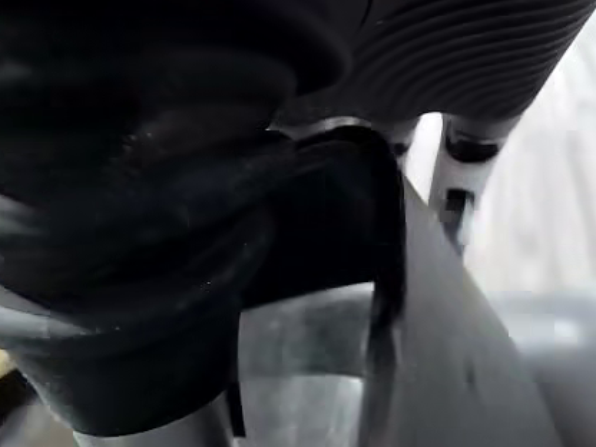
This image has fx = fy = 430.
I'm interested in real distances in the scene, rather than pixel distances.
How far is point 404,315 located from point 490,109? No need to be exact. My estimate is 6 cm.
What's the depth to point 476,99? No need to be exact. Maybe 10 cm.
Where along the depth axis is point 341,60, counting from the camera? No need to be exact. Approximately 7 cm.
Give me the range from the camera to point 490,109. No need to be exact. Point 490,109 sits about 10 cm away.
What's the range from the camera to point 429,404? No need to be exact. 7 cm from the camera.
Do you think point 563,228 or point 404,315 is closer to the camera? Point 404,315 is nearer.
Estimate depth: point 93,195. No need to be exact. That's 5 cm.
